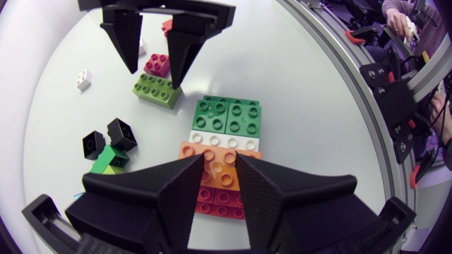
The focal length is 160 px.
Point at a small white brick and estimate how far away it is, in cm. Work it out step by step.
Location: (209, 138)
Endpoints: (189, 136), (257, 145)
Apparent size = √((257 - 189)² + (145 - 136)²) = 69 px
Real size ≈ 6.5 cm
Distance = focal length × real size / apparent size = 160 × 6.5 / 69 = 15.1 cm
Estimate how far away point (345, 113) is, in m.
0.177
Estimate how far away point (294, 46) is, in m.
0.229
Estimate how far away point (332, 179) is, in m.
0.044
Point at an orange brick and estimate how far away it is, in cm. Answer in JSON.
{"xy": [220, 178], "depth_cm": 11.7}
